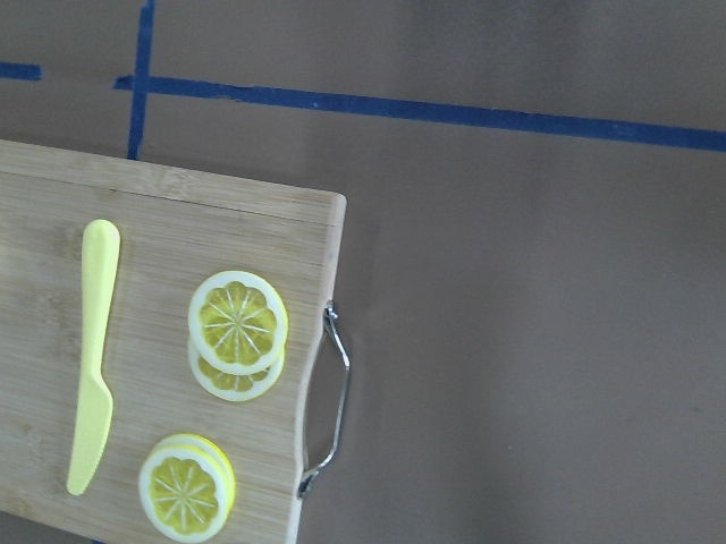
**What depth would a depth sensor at the camera report for point x=663, y=515 (centimetres)? A rough figure will do.**
Point x=663, y=515 sits about 28 cm away.

**What's the depth to point x=171, y=189 (centimetres)? A rough figure will do.**
About 31 cm from the camera.

**How far away from the viewer does point x=625, y=104 sit (centimetres)? A rough figure will do.**
About 27 cm from the camera.

